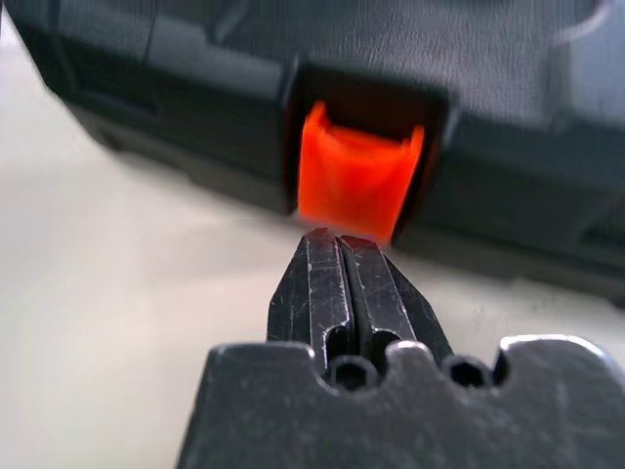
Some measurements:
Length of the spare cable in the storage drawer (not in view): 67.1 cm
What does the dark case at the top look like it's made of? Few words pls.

Textured hard plastic

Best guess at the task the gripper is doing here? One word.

Unlatching

Is pixel (479, 165) in excess of 12 cm from the lens? Format: JSON

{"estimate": false}

Determine whether pixel (111, 17) or pixel (487, 326) is closer to the camera. Format: JSON

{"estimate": "pixel (111, 17)"}

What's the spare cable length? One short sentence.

The spare cable is 67.1 cm long.

How far off is the latch @ (355, 177) from whoever took this picture (centimetres)? Format: JSON

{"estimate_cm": 8.8}

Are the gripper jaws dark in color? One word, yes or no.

Yes

Distance of pixel (328, 336) from the lens (centimetres)? Format: JSON

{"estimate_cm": 6.2}

